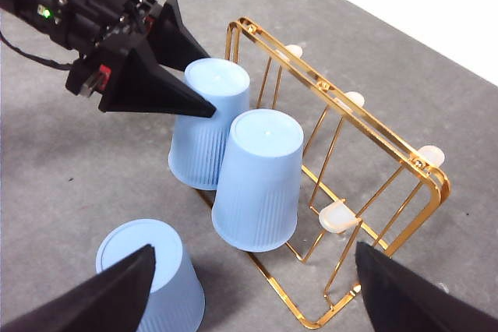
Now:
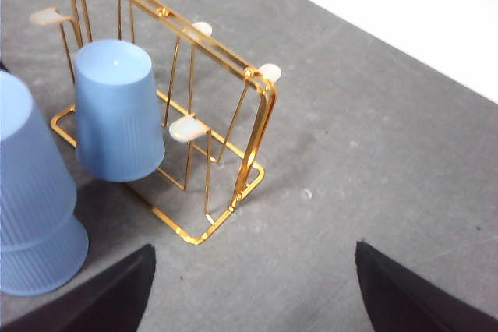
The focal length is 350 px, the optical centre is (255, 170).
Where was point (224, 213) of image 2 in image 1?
[345, 297]
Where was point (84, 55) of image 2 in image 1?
[239, 124]
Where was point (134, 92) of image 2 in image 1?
[283, 166]
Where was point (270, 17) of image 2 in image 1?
[404, 74]
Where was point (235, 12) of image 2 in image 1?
[366, 68]
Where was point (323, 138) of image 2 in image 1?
[464, 221]
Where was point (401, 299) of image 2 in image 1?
on the gripper
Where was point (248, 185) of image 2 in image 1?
hidden
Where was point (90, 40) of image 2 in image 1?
hidden
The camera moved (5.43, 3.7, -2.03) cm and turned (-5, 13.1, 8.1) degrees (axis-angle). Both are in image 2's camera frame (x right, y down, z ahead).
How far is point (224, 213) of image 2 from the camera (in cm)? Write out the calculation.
Match in image 1: (345, 297)
Lens distortion: small
Without the rotation = (345, 297) rotated by (5, -13.1, -8.1) degrees = (276, 252)
Parallax in x = 276 - 224 = 52 px
Pixels from centre = 276 - 255 = 21 px
Depth = (focal length * move right - pixels from centre * move ahead) / parallax = (350 * 5.43 - 21 * (-2.03)) / 52 = (1900.5 - (-42.63)) / 52 = 1943.13 / 52 = 37.4 cm
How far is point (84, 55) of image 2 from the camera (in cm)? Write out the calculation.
Match in image 1: (239, 124)
Lens distortion: small
Without the rotation = (239, 124) rotated by (5, -13.1, -8.1) degrees = (147, 99)
Parallax in x = 147 - 84 = 63 px
Pixels from centre = 147 - 255 = -108 px
Depth = (focal length * move right - pixels from centre * move ahead) / parallax = (350 * 5.43 - (-108) * (-2.03)) / 63 = (1900.5 - 219.24) / 63 = 1681.26 / 63 = 26.7 cm
